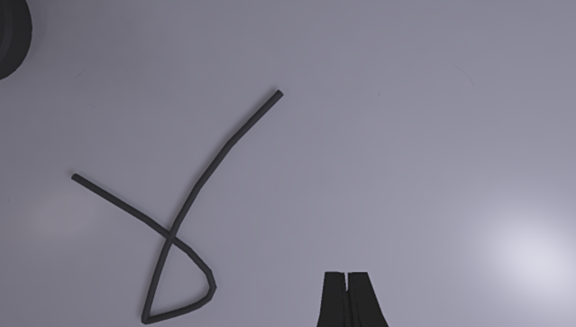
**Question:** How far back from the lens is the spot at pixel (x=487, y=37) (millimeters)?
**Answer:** 244 mm

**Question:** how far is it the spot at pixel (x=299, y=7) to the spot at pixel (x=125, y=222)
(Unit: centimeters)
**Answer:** 21.6 cm

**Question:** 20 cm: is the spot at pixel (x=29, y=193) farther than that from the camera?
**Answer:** yep

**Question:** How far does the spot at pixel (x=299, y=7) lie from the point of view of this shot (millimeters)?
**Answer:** 258 mm

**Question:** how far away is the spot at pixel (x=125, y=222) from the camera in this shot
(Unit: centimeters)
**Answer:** 30.3 cm

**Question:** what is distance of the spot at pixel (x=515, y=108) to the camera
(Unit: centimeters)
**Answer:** 24.9 cm

